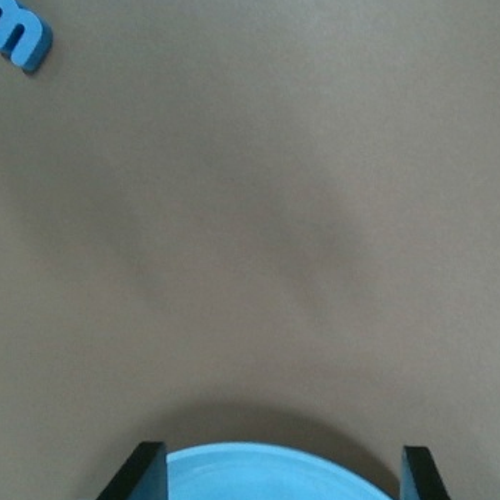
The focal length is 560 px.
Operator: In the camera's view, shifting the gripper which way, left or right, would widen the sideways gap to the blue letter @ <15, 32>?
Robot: right
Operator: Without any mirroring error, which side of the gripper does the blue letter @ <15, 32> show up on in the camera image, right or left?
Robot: left
